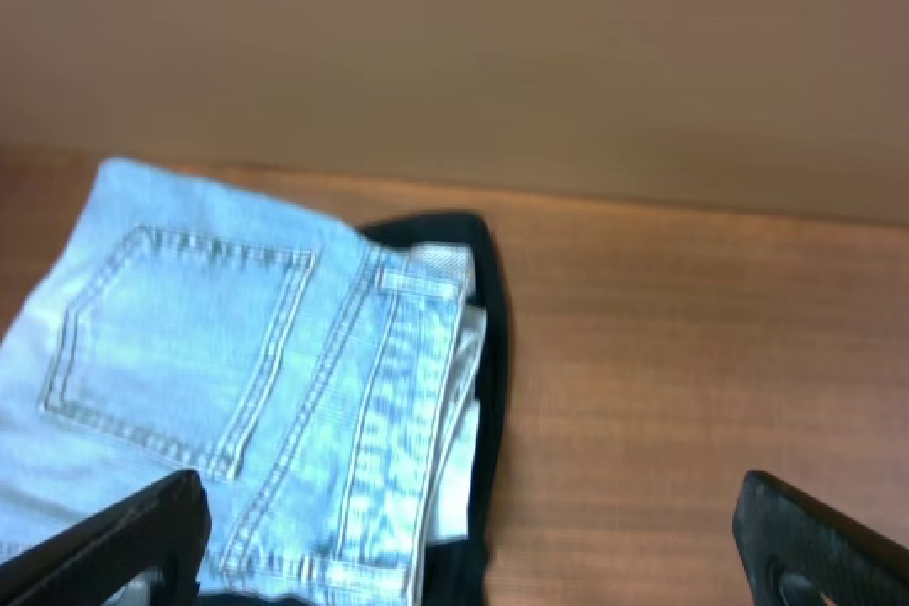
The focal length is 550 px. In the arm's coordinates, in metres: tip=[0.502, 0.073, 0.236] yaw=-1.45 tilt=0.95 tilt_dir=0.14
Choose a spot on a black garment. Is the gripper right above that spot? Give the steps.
Black garment: at (458, 561)
Spot straight below the gripper: (484, 567)
Error right in the picture ~ -0.013 m
Error up in the picture ~ 0.002 m
Picture right, in the arm's axes = (cos(yaw), sin(yaw)) = (cos(-1.45), sin(-1.45)) = (0.121, -0.993)
Picture up, in the arm's axes = (-sin(yaw), cos(yaw)) = (0.993, 0.121)
Move = error right * picture right + error up * picture up = -0.013 * (0.121, -0.993) + 0.002 * (0.993, 0.121) = (0.000, 0.013) m
Target = tip + move = (0.502, 0.073) + (0.000, 0.013) = (0.502, 0.086) m
Distance to move = sqrt(0.000**2 + 0.013**2) = 0.013 m
Lined up (within 0.02 m)? 0.013 < 0.02, so yes
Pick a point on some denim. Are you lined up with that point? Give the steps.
Denim: at (241, 345)
Spot straight below the gripper: (484, 567)
Error right in the picture ~ -0.132 m
Error up in the picture ~ 0.107 m
Picture right, in the arm's axes = (cos(yaw), sin(yaw)) = (cos(-1.45), sin(-1.45)) = (0.121, -0.993)
Picture up, in the arm's axes = (-sin(yaw), cos(yaw)) = (0.993, 0.121)
Move = error right * picture right + error up * picture up = -0.132 * (0.121, -0.993) + 0.107 * (0.993, 0.121) = (0.090, 0.144) m
Target = tip + move = (0.502, 0.073) + (0.090, 0.144) = (0.592, 0.217) m
Distance to move = sqrt(0.090**2 + 0.144**2) = 0.170 m
Lined up (within 0.02 m)? 0.170 >= 0.02, so no
